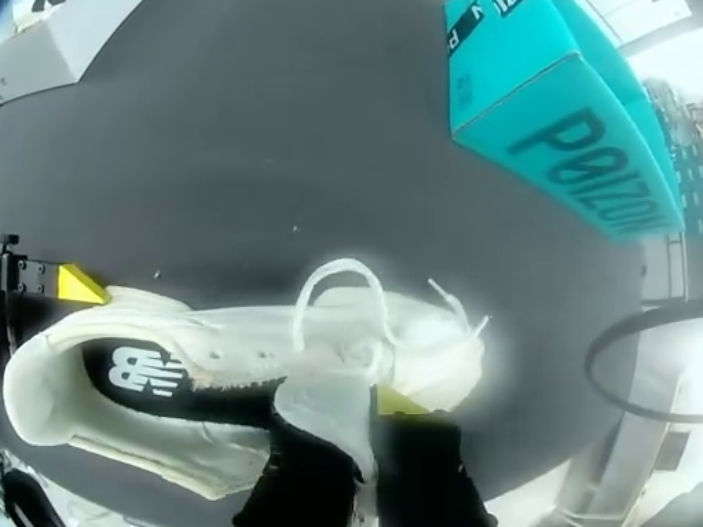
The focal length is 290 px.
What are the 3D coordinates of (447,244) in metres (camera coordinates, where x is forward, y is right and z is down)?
(0.240, 0.082, -0.017)

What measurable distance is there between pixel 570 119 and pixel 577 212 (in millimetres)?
204

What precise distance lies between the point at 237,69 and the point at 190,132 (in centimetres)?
7.3

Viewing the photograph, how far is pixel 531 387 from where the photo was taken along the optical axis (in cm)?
26.3

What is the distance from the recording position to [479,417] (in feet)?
0.780

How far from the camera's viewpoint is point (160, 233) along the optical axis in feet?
0.569

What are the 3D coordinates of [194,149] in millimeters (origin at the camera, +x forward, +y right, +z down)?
(184, -119, -87)

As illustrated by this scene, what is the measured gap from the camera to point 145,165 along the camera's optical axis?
17.2 centimetres

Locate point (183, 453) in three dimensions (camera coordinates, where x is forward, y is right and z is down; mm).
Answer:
(112, -93, 99)

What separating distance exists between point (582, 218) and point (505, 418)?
0.982 ft

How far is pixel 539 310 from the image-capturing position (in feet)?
0.898

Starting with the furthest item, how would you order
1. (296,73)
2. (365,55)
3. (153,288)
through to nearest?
1. (365,55)
2. (296,73)
3. (153,288)

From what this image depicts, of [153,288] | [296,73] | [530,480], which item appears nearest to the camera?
[153,288]

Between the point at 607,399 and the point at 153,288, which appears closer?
the point at 153,288

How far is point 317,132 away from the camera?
0.214m

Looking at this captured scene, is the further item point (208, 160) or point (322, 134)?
point (322, 134)

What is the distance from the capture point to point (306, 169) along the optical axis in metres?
0.209

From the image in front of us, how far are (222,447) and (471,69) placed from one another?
1.170 ft

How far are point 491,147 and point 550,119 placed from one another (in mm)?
74

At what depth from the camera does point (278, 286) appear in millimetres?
196

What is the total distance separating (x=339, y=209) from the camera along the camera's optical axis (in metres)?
0.214

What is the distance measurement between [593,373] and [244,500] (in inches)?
19.50
